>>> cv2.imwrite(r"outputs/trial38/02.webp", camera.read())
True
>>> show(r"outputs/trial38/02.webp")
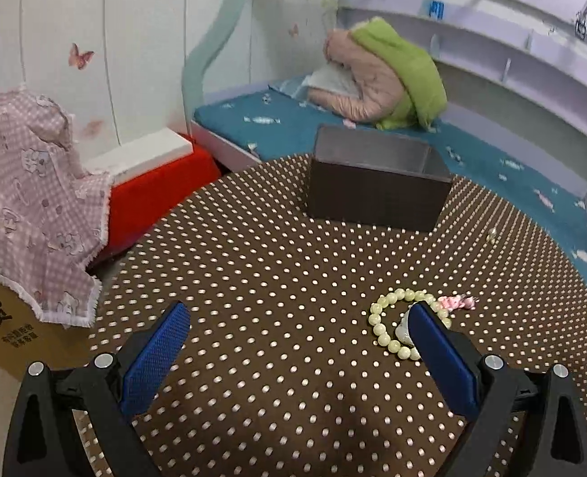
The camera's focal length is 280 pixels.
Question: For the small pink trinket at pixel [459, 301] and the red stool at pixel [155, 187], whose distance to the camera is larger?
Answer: red stool

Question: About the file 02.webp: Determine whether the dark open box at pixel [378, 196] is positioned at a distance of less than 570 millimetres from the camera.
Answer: yes

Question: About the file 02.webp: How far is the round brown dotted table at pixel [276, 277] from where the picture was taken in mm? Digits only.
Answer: 230

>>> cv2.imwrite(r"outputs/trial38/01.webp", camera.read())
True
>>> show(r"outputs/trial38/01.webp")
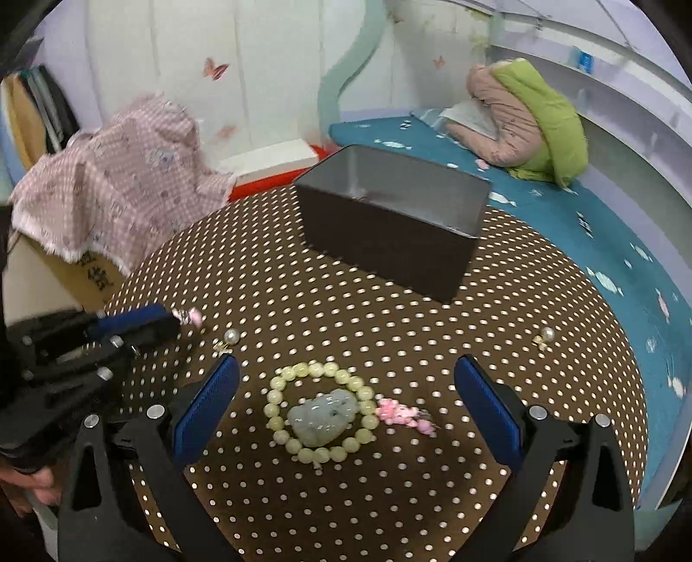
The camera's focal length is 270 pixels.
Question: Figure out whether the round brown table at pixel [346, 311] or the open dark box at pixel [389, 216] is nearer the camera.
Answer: open dark box

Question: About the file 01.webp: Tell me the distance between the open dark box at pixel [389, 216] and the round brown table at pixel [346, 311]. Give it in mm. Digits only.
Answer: 77

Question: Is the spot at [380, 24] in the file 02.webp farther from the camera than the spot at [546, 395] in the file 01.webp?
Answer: yes

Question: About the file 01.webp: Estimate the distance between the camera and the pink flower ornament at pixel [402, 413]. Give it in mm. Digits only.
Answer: 145

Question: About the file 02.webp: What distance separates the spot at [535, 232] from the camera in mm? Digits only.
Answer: 286

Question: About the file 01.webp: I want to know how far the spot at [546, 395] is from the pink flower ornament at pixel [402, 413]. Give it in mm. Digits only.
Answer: 113

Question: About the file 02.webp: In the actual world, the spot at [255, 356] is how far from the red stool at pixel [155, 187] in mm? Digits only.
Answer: 1048

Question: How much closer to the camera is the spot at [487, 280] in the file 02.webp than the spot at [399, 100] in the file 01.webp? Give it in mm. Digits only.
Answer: 1028

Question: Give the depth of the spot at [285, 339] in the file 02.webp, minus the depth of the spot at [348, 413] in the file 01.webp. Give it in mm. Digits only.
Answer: 45

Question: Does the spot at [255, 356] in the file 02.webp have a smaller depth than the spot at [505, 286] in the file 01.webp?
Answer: yes

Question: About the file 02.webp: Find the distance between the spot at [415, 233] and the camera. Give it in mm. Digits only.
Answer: 276

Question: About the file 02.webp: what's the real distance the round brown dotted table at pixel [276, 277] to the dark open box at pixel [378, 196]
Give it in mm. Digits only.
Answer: 124

